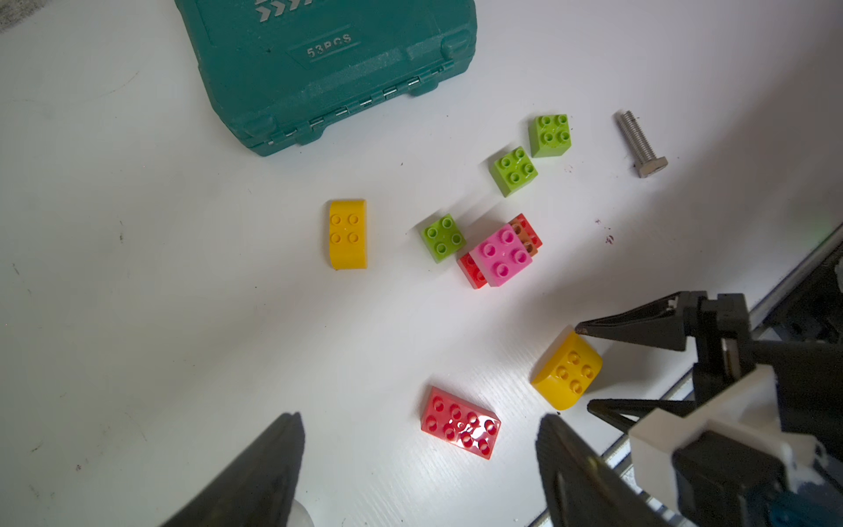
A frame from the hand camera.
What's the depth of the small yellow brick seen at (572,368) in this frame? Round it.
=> 26 centimeters
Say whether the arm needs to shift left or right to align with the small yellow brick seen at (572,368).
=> right
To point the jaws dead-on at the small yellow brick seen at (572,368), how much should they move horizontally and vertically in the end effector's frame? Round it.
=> 13 centimeters to the right; 11 centimeters down
